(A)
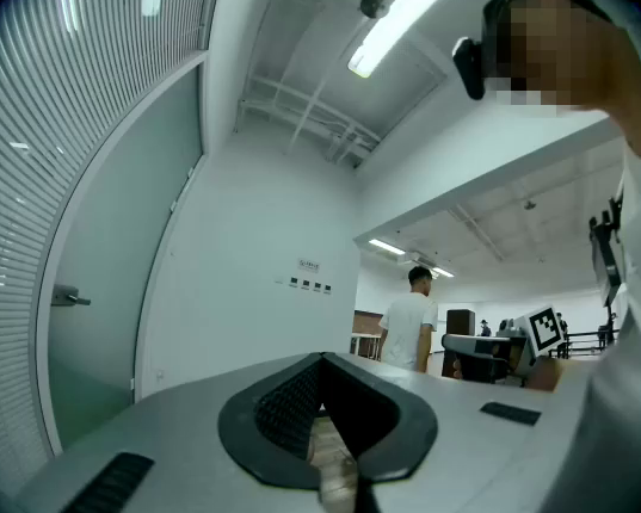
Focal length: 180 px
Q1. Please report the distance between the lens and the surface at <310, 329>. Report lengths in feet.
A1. 5.7 feet

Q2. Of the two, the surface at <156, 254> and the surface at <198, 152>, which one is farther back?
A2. The surface at <198, 152>

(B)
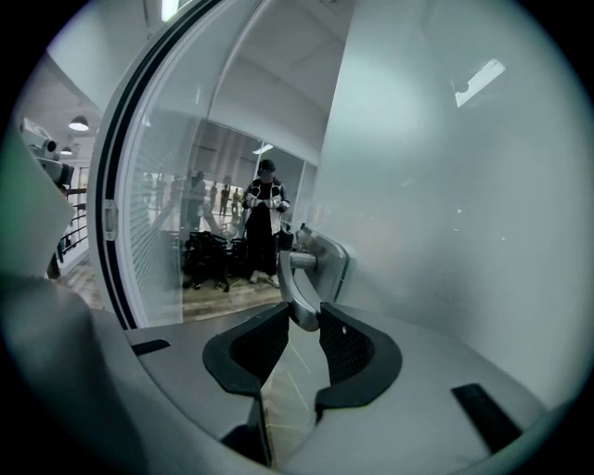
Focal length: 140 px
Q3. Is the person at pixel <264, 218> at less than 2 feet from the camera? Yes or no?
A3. No

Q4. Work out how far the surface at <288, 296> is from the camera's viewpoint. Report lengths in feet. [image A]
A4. 5.6 feet

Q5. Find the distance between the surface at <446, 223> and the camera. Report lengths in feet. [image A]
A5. 11.5 feet

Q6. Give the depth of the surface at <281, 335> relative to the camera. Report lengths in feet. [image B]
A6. 0.3 feet

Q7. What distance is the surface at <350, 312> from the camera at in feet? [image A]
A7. 6.5 feet

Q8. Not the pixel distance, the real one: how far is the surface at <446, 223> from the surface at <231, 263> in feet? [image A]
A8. 13.6 feet

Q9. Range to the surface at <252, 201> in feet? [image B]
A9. 4.9 feet

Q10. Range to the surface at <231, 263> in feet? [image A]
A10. 5.1 feet

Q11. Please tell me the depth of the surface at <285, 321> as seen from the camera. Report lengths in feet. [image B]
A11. 0.3 feet

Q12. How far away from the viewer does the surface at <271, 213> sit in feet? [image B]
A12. 5.0 feet

